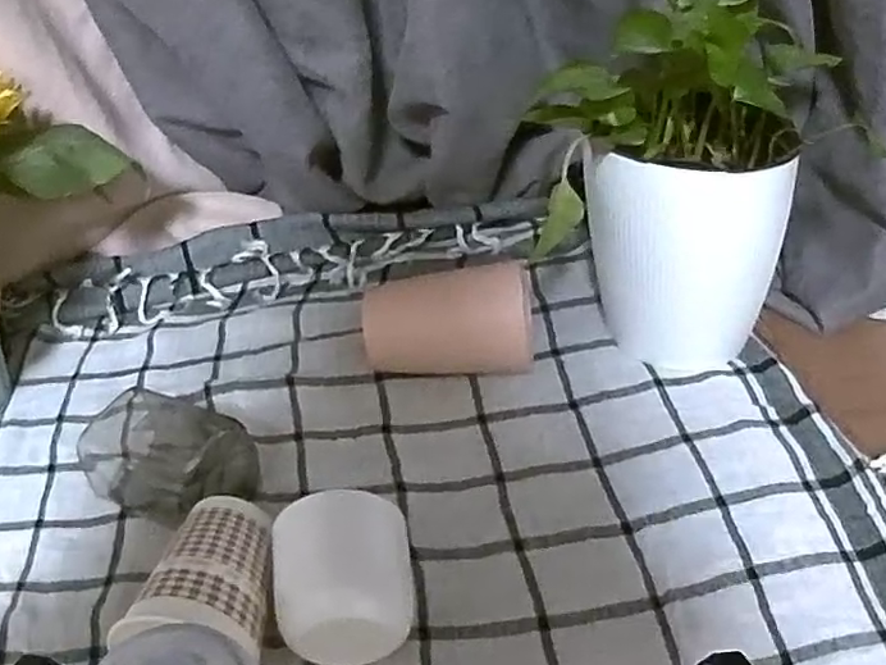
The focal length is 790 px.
Printing this photo line by line beginning at the top, would the white potted plant start printing later than the patterned paper cup at (205,583)?
(A) yes
(B) no
=> (B) no
To move the patterned paper cup at (205,583) away from the middle of the image, do I slide it right or left?
(A) right
(B) left
=> (B) left
If the patterned paper cup at (205,583) were nudged toward the picture's centre line, which way would it travel, right or left?
(A) right
(B) left
=> (A) right
If the white cup at (343,579) were shoved sideways into the white potted plant, which side of the white cup at (343,579) would take the hit, left or right, as the camera sees it?
(A) left
(B) right
=> (B) right
Suppose another picture is butted against this photo's right edge. Is the white potted plant nearer that shared border than the opposite edge?
(A) no
(B) yes
=> (B) yes
